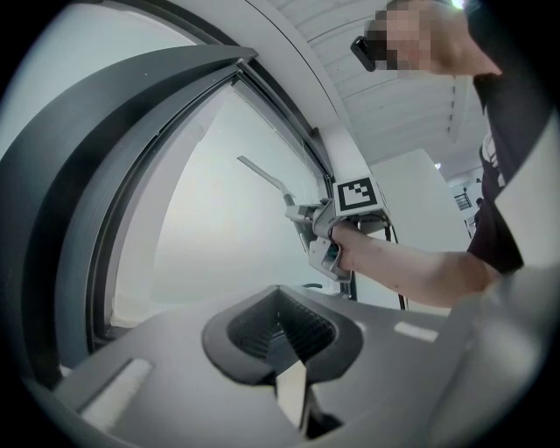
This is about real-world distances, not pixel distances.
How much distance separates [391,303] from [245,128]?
0.97 meters

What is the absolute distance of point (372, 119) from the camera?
47.22 inches

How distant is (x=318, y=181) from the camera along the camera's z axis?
0.85 metres

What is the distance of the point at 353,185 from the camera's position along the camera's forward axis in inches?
7.00

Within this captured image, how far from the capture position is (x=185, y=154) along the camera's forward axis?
0.20 metres

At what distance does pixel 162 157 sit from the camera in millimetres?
162

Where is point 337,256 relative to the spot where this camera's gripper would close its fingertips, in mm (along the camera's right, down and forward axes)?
(81, -3, 80)

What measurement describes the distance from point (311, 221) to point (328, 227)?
0.05 meters

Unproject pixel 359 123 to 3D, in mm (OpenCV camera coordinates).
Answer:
(1011, -1273, 1289)

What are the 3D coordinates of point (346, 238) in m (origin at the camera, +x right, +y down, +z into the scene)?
(0.099, 0.021, 0.183)

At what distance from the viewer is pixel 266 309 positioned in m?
0.09

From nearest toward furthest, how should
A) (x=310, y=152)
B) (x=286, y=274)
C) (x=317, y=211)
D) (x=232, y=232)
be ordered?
(x=317, y=211) < (x=232, y=232) < (x=286, y=274) < (x=310, y=152)

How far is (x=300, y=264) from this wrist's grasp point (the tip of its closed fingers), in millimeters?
332

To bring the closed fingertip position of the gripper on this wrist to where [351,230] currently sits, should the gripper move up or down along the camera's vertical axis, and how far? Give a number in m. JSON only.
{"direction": "up", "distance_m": 0.044}

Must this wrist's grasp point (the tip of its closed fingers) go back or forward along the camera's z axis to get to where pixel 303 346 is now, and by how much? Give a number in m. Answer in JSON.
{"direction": "back", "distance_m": 0.038}

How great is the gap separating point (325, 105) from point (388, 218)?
136.7cm

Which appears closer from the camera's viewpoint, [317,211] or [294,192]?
[317,211]

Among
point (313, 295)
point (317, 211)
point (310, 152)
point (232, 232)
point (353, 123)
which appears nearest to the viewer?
point (313, 295)

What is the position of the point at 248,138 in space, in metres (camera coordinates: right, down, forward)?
(-0.099, -0.278, 0.381)

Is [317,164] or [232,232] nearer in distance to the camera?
[232,232]

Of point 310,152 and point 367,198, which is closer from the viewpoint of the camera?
point 367,198

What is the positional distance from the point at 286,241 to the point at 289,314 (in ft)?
1.01

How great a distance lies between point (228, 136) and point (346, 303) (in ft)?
1.35

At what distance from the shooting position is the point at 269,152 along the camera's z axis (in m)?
0.47

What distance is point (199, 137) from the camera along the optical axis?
0.23m

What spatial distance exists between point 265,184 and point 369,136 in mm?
1999

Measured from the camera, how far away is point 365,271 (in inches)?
6.70
